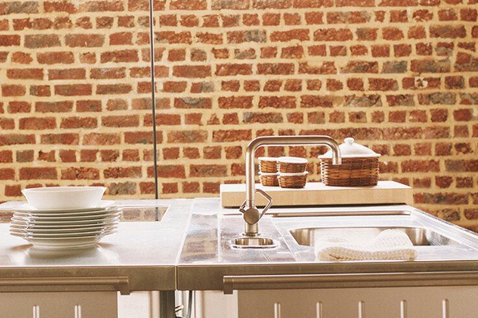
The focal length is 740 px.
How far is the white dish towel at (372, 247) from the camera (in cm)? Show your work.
Opposite edges: (315, 246), (413, 245)
True size ≈ 23.2 cm
Apparent size = sqrt((413 - 315)^2 + (246 - 245)^2) = 98 px
Distance = focal length * true size / apparent size = 740 * 23.2 / 98 = 175.2 cm
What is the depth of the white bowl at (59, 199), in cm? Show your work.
Opposite edges: (23, 195), (105, 192)
True size ≈ 21.2 cm
Apparent size = sqrt((105 - 23)^2 + (195 - 192)^2) = 82 px
Distance = focal length * true size / apparent size = 740 * 21.2 / 82 = 191.3 cm
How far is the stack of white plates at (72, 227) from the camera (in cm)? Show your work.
Opposite edges: (8, 231), (117, 226)
True size ≈ 28.0 cm
Apparent size = sqrt((117 - 8)^2 + (231 - 226)^2) = 109 px
Distance = focal length * true size / apparent size = 740 * 28.0 / 109 = 190.1 cm
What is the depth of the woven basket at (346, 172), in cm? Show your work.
Opposite edges: (320, 172), (379, 172)
True size ≈ 23.3 cm
Apparent size = 379 - 320 = 59 px
Distance = focal length * true size / apparent size = 740 * 23.3 / 59 = 292.2 cm
